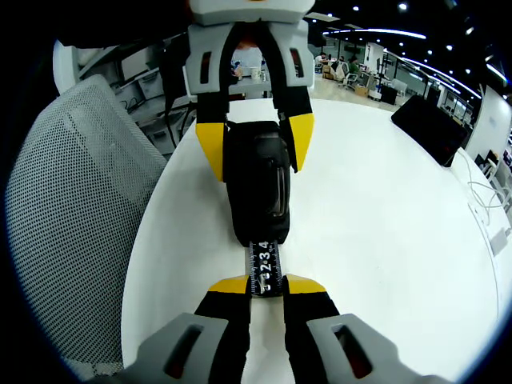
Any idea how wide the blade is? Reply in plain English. The width across the blade works out to 2.2 cm.
